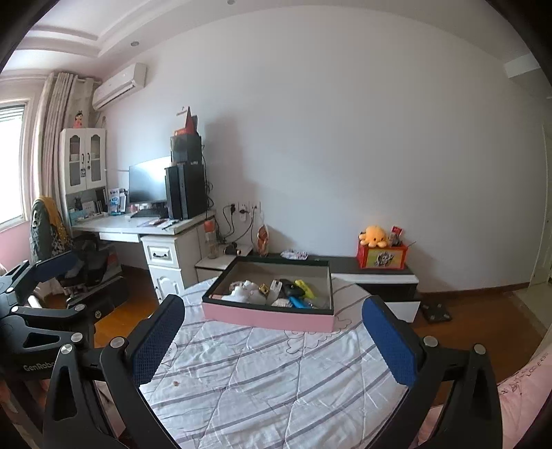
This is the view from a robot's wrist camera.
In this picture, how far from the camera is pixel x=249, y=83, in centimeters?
129.1

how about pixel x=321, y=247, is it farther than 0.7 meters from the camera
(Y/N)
Y

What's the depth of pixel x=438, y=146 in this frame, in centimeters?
112.0

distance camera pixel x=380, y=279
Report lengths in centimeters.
114.9

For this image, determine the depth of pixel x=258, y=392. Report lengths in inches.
10.2

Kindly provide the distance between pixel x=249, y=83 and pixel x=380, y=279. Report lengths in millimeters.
1637

